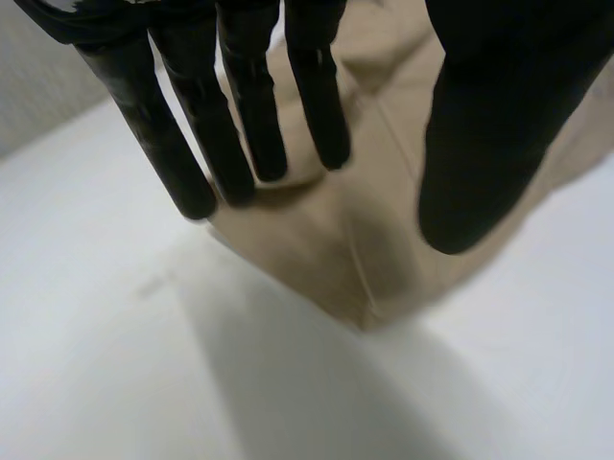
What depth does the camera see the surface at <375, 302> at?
Approx. 18.4 centimeters.
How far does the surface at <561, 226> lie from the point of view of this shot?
Approx. 17.8 centimeters.
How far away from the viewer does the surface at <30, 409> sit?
Approx. 21.6 centimeters.
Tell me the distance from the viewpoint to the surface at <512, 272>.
Approx. 17.1 centimeters.
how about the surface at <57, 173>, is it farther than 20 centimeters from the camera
Yes.
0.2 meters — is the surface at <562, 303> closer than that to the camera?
Yes.
